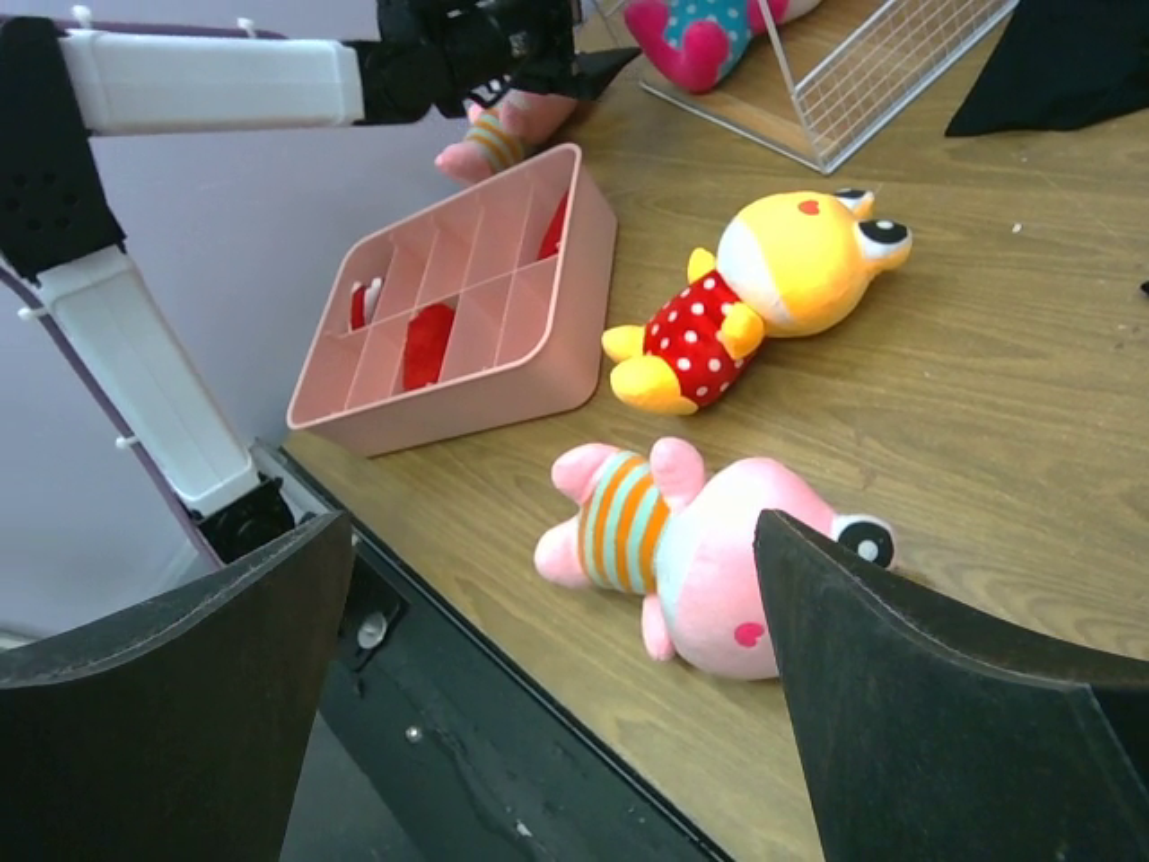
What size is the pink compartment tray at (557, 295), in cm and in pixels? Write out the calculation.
Real size ≈ 33.3 cm
Opposite edges: (290, 408), (612, 254)
Apparent size = sqrt((612 - 290)^2 + (408 - 254)^2) = 357 px
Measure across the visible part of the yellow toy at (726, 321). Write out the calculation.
Real size ≈ 21.8 cm
Opposite edges: (631, 404), (874, 194)
Apparent size = sqrt((874 - 631)^2 + (404 - 194)^2) = 321 px
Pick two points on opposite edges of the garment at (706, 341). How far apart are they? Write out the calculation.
Real size ≈ 6.9 cm
Opposite edges: (669, 301), (738, 376)
Apparent size = sqrt((738 - 669)^2 + (376 - 301)^2) = 102 px
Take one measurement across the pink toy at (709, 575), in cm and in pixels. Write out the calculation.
Real size ≈ 11.0 cm
Opposite edges: (690, 663), (734, 461)
Apparent size = sqrt((734 - 690)^2 + (663 - 461)^2) = 207 px
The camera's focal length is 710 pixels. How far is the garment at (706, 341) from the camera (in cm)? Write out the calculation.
Depth = focal length * real size / apparent size = 710 * 6.9 / 102 = 48.0 cm
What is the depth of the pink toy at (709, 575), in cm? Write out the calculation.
Depth = focal length * real size / apparent size = 710 * 11.0 / 207 = 37.7 cm
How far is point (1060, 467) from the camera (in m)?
0.363
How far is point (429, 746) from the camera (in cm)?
49.7
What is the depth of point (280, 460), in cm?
80.3
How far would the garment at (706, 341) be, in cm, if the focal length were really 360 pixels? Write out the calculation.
Depth = focal length * real size / apparent size = 360 * 6.9 / 102 = 24.4 cm
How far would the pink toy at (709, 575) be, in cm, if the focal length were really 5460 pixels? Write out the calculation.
Depth = focal length * real size / apparent size = 5460 * 11.0 / 207 = 290.1 cm
